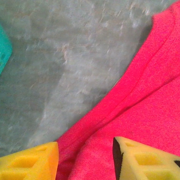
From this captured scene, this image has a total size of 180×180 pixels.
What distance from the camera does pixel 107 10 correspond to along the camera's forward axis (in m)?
0.17

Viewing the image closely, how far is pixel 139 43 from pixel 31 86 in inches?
5.11

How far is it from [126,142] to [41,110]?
110 mm

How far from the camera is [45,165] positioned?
0.07 m

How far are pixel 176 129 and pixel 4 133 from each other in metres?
0.18

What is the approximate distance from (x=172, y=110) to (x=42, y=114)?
0.451 ft

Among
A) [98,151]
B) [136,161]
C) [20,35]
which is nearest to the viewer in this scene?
[136,161]

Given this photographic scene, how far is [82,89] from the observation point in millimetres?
163

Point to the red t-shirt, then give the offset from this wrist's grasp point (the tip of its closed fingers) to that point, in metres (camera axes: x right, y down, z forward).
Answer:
(152, 93), offset (0.069, -0.031, 0.064)

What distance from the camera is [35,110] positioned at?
0.536 ft

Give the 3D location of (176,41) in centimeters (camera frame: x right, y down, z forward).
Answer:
(8.9, -5.0, 15.5)

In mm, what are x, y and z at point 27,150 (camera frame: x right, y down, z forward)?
(-32, 31, 74)

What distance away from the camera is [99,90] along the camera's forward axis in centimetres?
16.2

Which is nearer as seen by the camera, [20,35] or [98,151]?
[98,151]

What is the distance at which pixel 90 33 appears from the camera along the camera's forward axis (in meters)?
0.17

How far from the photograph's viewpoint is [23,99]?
0.540 feet

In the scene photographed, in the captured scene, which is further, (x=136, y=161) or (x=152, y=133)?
(x=152, y=133)

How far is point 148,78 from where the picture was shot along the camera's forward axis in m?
0.16
